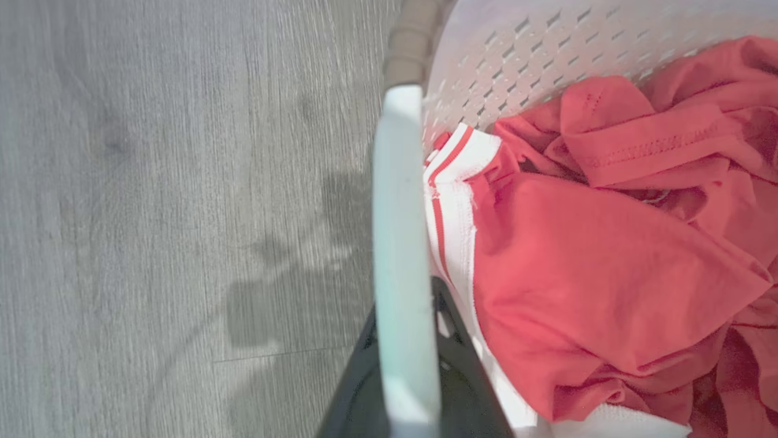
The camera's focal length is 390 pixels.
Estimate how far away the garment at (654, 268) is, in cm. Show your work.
True size ≈ 16.9 cm
Edges: (629, 408), (694, 56)
Apparent size = √((694 − 629)² + (408 − 56)²) = 358 px
Depth = focal length × true size / apparent size = 390 × 16.9 / 358 = 18.4 cm
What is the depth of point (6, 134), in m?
0.267
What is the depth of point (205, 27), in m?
0.287
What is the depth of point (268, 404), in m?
0.277
